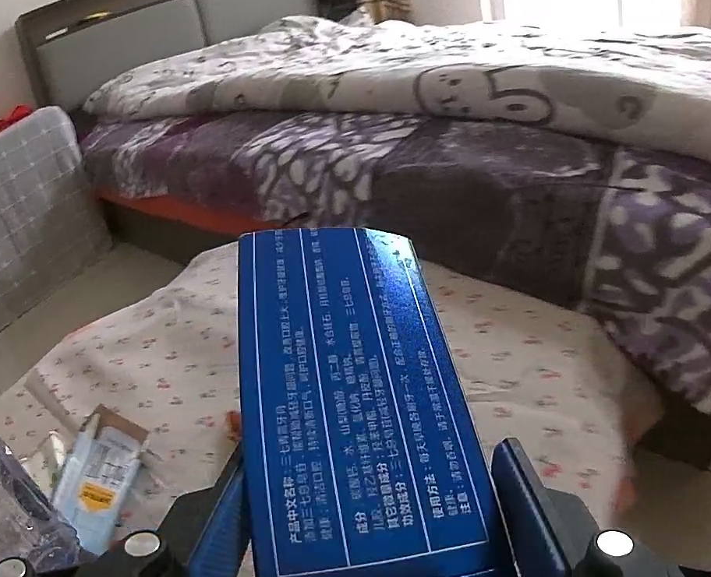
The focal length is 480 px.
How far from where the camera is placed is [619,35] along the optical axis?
1.168m

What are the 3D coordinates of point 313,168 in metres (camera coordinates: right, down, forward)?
(-0.057, -0.164, 0.642)

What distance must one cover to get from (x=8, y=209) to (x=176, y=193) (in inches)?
26.92

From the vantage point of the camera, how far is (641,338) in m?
0.400

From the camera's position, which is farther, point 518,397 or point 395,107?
point 395,107

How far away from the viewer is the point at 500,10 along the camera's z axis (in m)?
2.241

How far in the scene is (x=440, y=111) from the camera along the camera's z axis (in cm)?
63.9

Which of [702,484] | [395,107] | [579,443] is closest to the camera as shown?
[579,443]

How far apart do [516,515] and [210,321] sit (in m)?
0.445

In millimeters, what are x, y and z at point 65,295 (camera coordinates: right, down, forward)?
(-872, 2, 1261)

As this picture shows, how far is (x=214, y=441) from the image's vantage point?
0.366 metres

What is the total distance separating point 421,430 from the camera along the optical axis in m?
0.106

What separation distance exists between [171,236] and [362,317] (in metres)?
1.137

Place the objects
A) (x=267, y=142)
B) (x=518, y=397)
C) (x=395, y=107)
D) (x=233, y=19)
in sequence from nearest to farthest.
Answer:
(x=518, y=397) < (x=395, y=107) < (x=267, y=142) < (x=233, y=19)

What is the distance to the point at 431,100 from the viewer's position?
64.2 centimetres

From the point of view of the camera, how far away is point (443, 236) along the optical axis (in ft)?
1.716

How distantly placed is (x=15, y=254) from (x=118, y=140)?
0.463 meters

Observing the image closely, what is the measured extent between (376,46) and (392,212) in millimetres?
1032

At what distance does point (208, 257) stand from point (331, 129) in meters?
0.268

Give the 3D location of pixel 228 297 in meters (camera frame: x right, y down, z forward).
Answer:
(-0.142, 0.008, 0.528)

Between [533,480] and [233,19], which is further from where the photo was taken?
[233,19]

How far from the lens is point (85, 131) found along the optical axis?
4.948 feet

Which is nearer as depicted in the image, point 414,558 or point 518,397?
point 414,558
